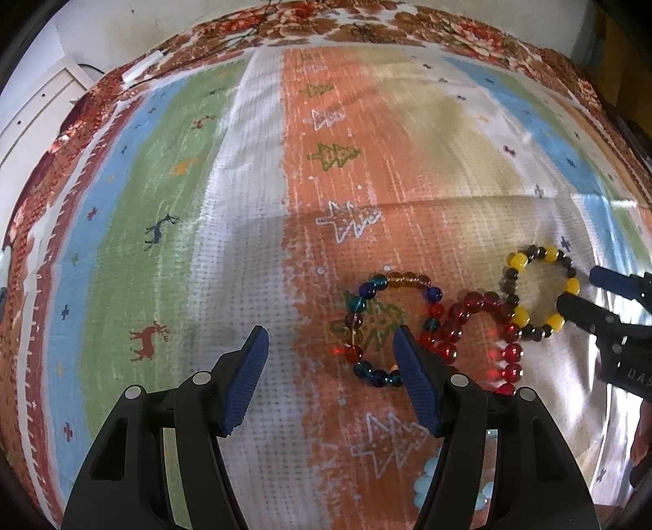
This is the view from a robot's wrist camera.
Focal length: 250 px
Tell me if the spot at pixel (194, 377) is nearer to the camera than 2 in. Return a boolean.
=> False
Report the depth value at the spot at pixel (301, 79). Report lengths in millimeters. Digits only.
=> 258
